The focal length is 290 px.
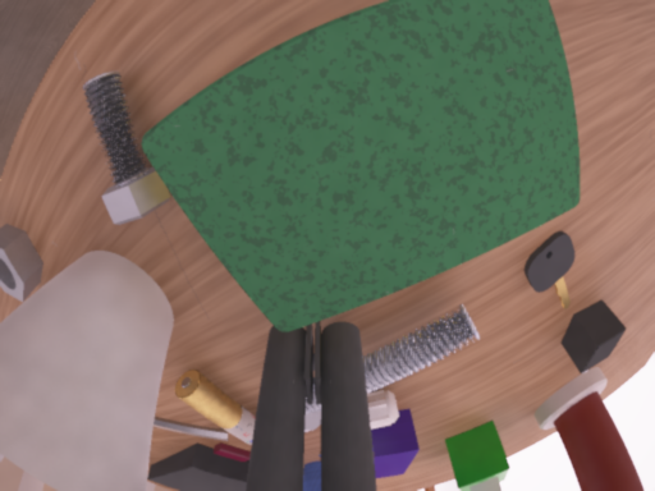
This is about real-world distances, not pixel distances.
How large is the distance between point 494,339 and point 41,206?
0.224m

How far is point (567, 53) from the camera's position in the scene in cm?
5.8

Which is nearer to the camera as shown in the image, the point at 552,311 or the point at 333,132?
the point at 333,132

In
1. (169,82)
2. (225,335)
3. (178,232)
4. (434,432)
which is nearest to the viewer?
(169,82)

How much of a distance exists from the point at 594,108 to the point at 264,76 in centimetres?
11.7

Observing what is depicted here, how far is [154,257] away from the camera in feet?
0.307

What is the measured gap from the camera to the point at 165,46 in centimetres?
5.8

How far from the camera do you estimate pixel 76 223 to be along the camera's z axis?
8.4cm

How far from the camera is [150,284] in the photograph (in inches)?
3.77

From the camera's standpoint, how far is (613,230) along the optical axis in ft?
0.318

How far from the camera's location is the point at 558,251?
9.7cm

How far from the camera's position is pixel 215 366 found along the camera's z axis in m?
0.128

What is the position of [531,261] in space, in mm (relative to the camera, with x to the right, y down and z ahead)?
(85, 7, 99)

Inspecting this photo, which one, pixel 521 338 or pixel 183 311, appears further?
pixel 521 338

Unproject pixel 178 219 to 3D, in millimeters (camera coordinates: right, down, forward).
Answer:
(-49, -9, 86)

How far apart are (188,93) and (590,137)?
0.141 m

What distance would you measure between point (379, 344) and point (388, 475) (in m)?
0.140
